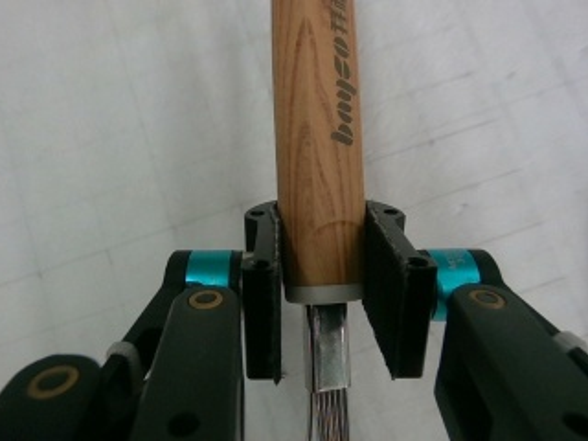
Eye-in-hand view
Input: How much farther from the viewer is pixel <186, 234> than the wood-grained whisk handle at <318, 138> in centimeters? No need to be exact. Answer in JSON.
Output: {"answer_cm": 5}
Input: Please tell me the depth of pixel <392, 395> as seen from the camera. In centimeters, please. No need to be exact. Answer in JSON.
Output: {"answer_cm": 13}
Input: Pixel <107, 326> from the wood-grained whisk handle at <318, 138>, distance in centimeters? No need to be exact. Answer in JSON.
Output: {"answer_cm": 10}
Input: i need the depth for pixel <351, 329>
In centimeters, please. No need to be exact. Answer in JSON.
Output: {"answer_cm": 13}
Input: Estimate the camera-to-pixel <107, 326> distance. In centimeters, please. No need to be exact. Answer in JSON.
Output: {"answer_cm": 13}
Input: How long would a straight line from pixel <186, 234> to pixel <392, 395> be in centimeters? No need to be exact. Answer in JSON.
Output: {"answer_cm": 9}
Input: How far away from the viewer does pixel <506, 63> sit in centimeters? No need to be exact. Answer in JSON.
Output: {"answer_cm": 15}
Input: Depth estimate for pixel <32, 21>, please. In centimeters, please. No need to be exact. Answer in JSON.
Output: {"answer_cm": 15}
